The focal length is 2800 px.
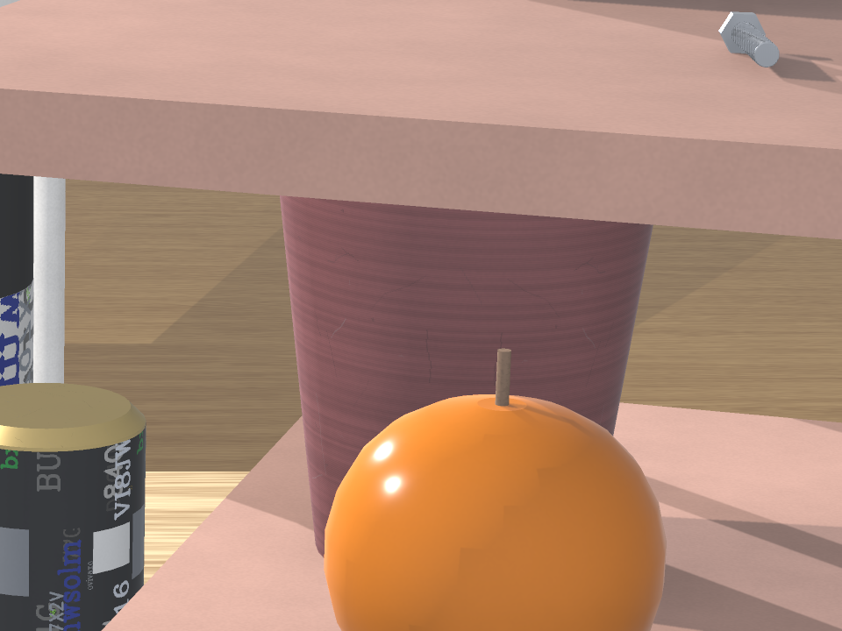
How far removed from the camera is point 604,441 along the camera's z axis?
50.6 centimetres

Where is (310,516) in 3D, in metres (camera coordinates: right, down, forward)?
(-0.025, 0.045, 0.628)

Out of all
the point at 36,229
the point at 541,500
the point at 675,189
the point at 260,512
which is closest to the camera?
the point at 675,189

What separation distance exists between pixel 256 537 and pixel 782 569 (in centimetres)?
11.4

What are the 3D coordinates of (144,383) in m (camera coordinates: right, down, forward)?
(-0.365, 0.090, 3.693)

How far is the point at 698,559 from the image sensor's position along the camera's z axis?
1.999 feet

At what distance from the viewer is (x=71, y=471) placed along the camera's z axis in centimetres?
72.3

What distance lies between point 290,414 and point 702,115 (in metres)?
3.196

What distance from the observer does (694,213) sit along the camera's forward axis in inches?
14.59

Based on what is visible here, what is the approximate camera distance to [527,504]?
487 millimetres

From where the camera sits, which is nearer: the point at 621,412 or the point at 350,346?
the point at 350,346

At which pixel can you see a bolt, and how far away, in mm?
(748,38), 432 mm

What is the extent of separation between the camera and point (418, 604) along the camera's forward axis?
489 mm

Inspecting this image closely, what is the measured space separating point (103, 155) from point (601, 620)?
15.1 centimetres

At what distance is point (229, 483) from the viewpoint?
113.1 centimetres

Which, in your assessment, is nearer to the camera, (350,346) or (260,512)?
(350,346)

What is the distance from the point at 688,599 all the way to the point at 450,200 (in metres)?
0.226

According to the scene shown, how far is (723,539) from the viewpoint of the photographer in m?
0.624
